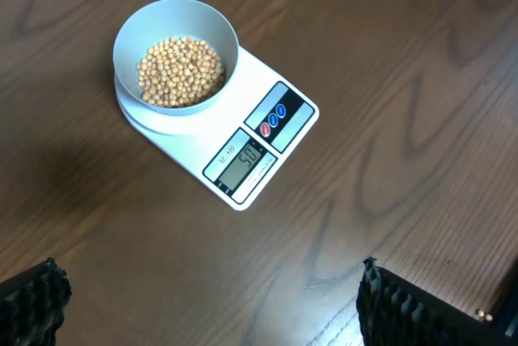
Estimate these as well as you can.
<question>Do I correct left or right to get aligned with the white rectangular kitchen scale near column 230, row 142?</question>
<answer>right</answer>
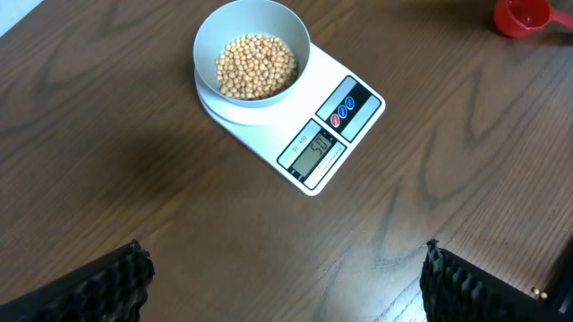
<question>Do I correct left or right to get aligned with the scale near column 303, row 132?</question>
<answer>right</answer>
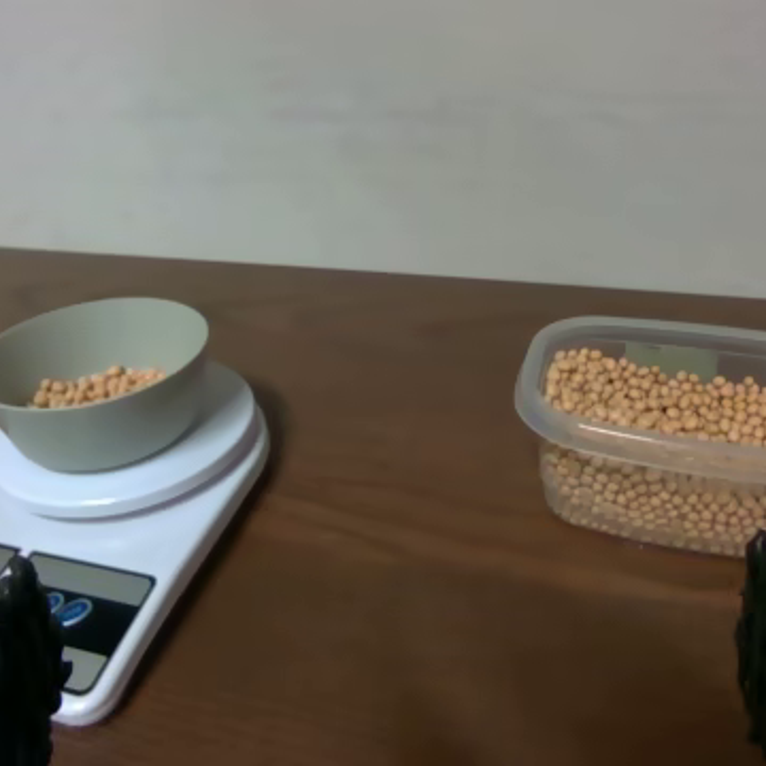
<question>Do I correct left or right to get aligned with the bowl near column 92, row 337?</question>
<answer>left</answer>
